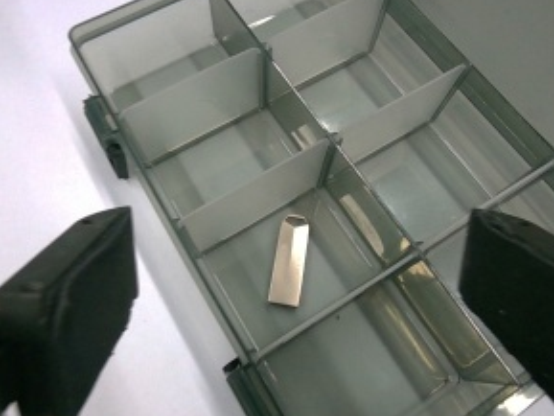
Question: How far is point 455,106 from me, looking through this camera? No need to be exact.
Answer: 20cm

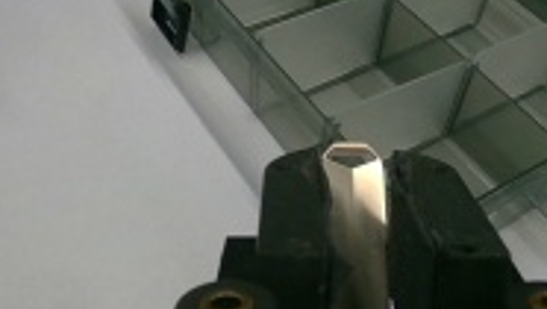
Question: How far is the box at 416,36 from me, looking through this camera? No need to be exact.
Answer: 25cm

